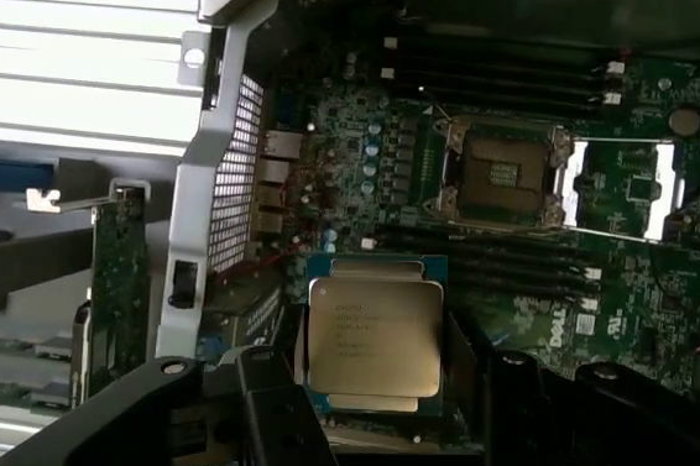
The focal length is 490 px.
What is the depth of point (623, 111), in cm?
33.5
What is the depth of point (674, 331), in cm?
33.1
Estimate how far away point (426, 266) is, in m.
0.145
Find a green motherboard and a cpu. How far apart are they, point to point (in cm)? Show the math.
Green motherboard: at (376, 146), depth ≈ 34.2 cm
Cpu: at (374, 335), depth ≈ 13.7 cm
Offset in the image plane ≈ 7.0 cm
Depth offset = 34.2 − 13.7 = 20.5 cm
Straight-line distance = √(offset in the image plane² + depth offset²) = √(7.0² + 20.5²) = 21.7 cm
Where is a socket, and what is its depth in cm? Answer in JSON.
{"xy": [497, 173], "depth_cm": 33.7}
